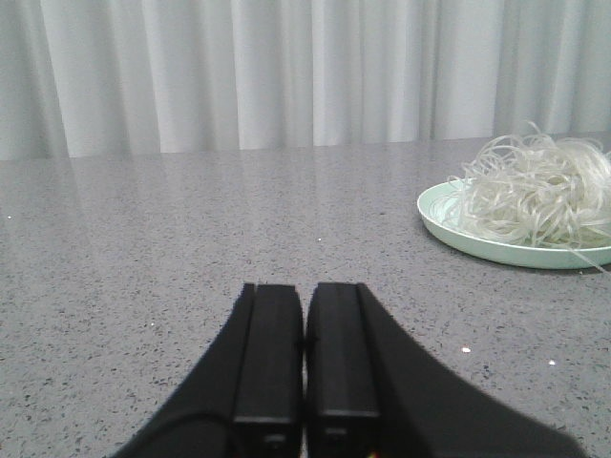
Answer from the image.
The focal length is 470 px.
> When you look at this picture and think about how far things are from the camera, which would you say is nearer, the point at [361, 357] or the point at [489, 215]? Use a full sentence.
Measured from the camera, the closer of the point at [361, 357] and the point at [489, 215] is the point at [361, 357].
> So how far away from us is the point at [391, 282] in this picture? Use a full sentence.
The photo places the point at [391, 282] at a depth of 13.4 inches.
> Depth reading at the point at [469, 350]? Use a full sentence.
Along the camera's viewing axis, the point at [469, 350] is 10.4 inches out.
> Please estimate how far the point at [489, 215] lies from the point at [391, 282]. Use a full sentence.
A string stretched from the point at [489, 215] to the point at [391, 282] would measure 4.0 inches.
